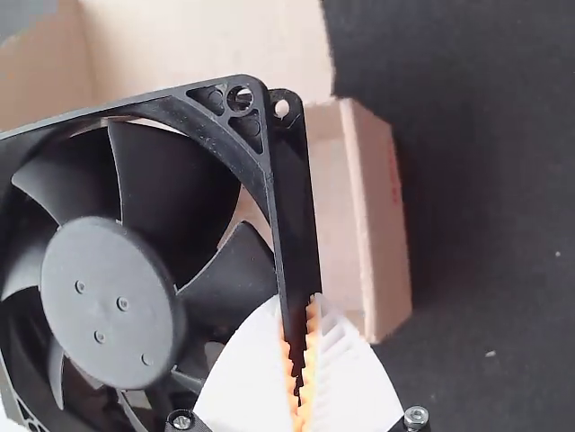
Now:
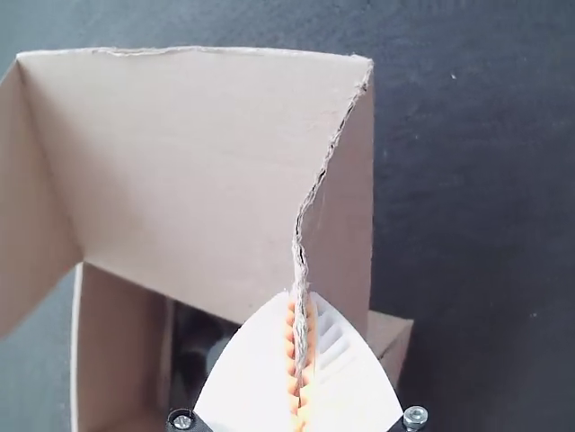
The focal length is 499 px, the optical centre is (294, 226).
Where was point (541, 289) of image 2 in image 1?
[502, 86]
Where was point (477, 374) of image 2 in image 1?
[474, 170]
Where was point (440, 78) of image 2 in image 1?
out of view
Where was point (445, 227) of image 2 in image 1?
[409, 60]
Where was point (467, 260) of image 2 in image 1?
[434, 79]
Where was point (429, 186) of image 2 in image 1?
[390, 35]
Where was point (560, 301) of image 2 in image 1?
[522, 92]
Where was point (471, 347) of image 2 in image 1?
[460, 147]
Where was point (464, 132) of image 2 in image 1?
out of view
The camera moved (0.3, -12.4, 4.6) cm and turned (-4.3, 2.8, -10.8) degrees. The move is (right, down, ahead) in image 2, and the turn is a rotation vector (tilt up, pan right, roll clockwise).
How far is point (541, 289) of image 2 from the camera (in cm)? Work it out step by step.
Match in image 1: (502, 86)
Lens distortion: too large to triangulate
Depth by eye: about 24.5 cm
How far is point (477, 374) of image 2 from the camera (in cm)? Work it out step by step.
Match in image 1: (474, 170)
Lens distortion: too large to triangulate
Depth by eye: about 25.8 cm
